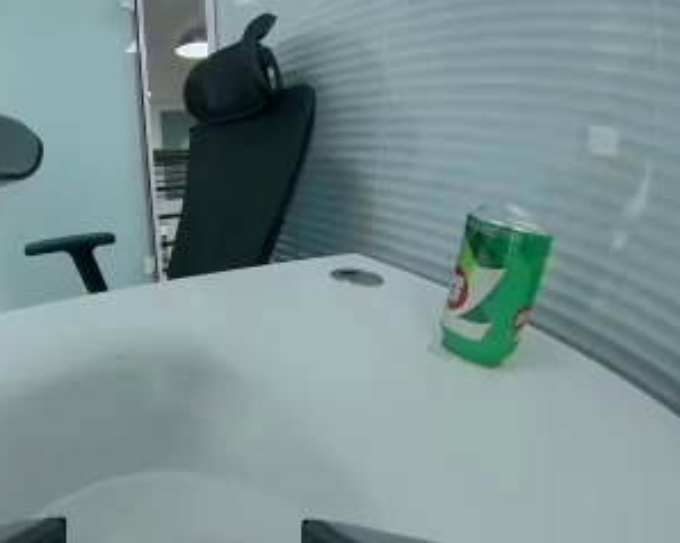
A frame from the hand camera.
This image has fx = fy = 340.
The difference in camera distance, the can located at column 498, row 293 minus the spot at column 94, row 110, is -113.3 centimeters.
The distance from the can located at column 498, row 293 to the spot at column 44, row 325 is 38.0 centimeters.
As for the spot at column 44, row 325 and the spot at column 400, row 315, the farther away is the spot at column 400, row 315.
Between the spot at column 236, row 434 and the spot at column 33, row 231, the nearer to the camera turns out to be the spot at column 236, row 434.
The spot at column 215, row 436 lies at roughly 16.0 centimeters from the camera.
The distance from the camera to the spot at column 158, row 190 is 180.4 centimeters.
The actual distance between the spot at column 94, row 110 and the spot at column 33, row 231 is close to 69.5 centimeters.
